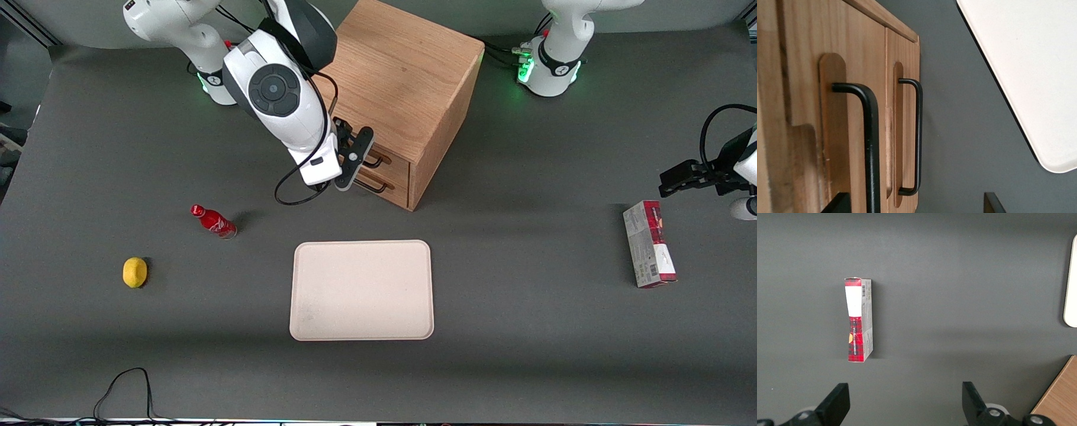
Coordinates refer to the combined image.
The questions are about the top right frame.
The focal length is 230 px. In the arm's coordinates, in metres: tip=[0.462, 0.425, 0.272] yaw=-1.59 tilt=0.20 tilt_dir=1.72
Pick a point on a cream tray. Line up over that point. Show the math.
Cream tray: at (1043, 54)
Where the gripper would land: (954, 122)
Gap right in the image: about 0.152 m
Gap up in the image: about 0.121 m
Image right, in the arm's axes = (cos(yaw), sin(yaw)) = (cos(-1.59), sin(-1.59)) = (-0.019, -1.000)
Image up, in the arm's axes = (-sin(yaw), cos(yaw)) = (1.000, -0.019)
Move = gap right * image right + gap up * image up = 0.152 * (-0.019, -1.000) + 0.121 * (1.000, -0.019) = (0.118, -0.154) m
Target = tip + move = (0.462, 0.425) + (0.118, -0.154) = (0.580, 0.271) m
Distance to move = sqrt(0.118^2 + (-0.154)^2) = 0.194 m
Lined up already (within 0.02 m)? 0.194 >= 0.02, so no
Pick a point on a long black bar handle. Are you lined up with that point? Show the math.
Long black bar handle: at (870, 171)
Where the gripper would land: (954, 122)
Gap right in the image: about -0.043 m
Gap up in the image: about 0.006 m (as if seen from straight overhead; perspective puts the point's pixel below the landing spot)
Image right, in the arm's axes = (cos(yaw), sin(yaw)) = (cos(-1.59), sin(-1.59)) = (-0.019, -1.000)
Image up, in the arm's axes = (-sin(yaw), cos(yaw)) = (1.000, -0.019)
Move = gap right * image right + gap up * image up = -0.043 * (-0.019, -1.000) + 0.006 * (1.000, -0.019) = (0.007, 0.043) m
Target = tip + move = (0.462, 0.425) + (0.007, 0.043) = (0.469, 0.468) m
Distance to move = sqrt(0.007^2 + 0.043^2) = 0.044 m
Lined up (within 0.02 m)? 0.044 >= 0.02, so no
